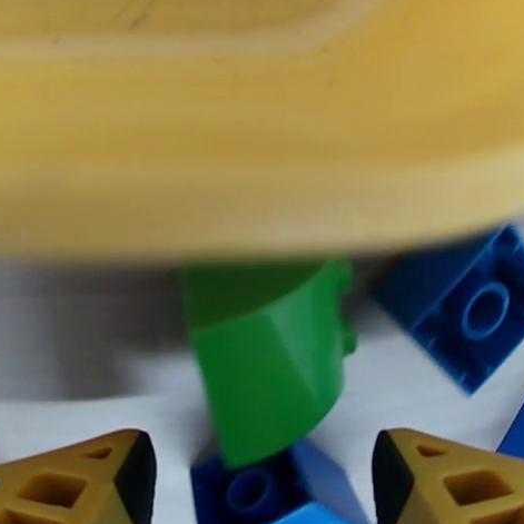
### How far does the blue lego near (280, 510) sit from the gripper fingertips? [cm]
1.4cm

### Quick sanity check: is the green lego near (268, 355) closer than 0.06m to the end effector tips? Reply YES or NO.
YES

